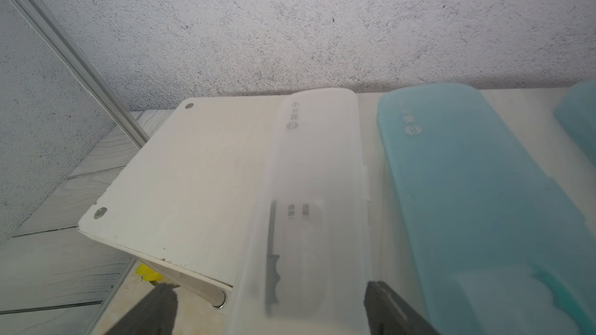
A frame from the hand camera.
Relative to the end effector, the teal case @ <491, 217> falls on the right.
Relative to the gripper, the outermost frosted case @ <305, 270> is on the right.
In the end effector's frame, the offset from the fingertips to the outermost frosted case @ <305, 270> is 20 millimetres right, 34 millimetres down and 33 millimetres forward.
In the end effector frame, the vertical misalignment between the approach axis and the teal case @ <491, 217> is 4 millimetres up.
